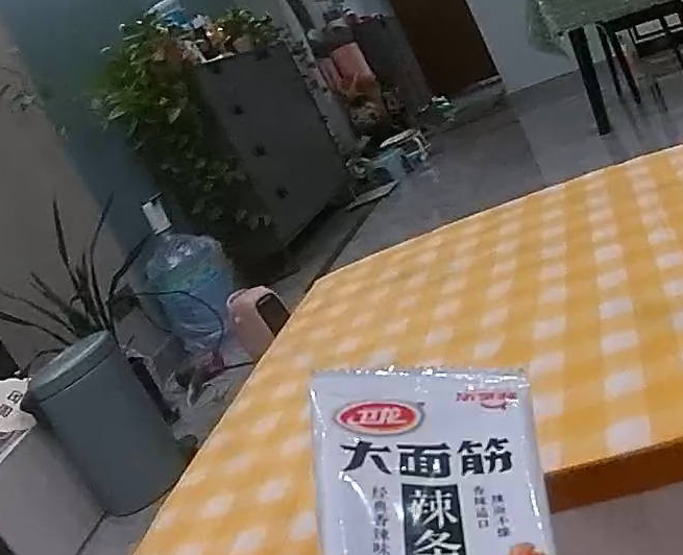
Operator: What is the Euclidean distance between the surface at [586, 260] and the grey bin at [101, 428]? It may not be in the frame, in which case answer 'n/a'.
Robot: 1.36 meters.
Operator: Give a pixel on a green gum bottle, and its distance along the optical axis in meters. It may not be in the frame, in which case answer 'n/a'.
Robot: n/a
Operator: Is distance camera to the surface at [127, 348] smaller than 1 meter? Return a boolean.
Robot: False
